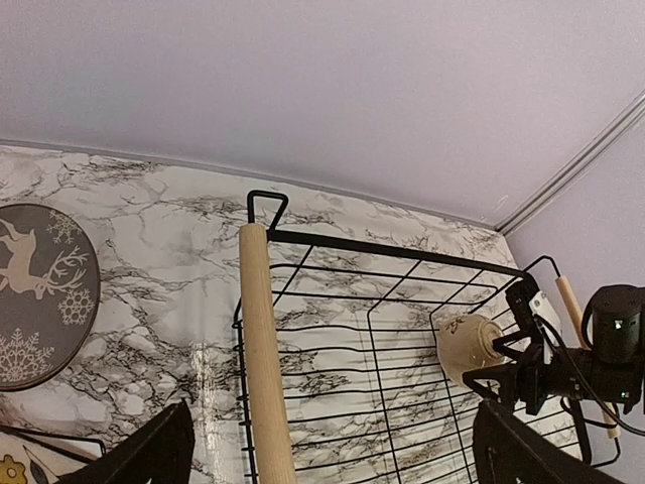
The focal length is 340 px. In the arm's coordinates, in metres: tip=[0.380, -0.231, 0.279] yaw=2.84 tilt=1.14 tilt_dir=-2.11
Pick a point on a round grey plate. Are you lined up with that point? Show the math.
Round grey plate: pixel (50, 281)
Spot straight below the gripper: (262, 441)
Gap right in the image ≈ -0.205 m
Gap up in the image ≈ 0.129 m
Image right, in the arm's axes = (cos(yaw), sin(yaw)) = (cos(2.84), sin(2.84)) = (-0.955, 0.297)
Image up, in the arm's axes = (-sin(yaw), cos(yaw)) = (-0.297, -0.955)
Move = gap right × image right + gap up × image up = -0.205 × (-0.955, 0.297) + 0.129 × (-0.297, -0.955) = (0.157, -0.184) m
New position = tip + move = (0.380, -0.231) + (0.157, -0.184) = (0.537, -0.415) m
Distance to move = √(0.157² + (-0.184)²) = 0.242 m
Lined up (within 0.02 m)? 0.242 ≥ 0.02, so no
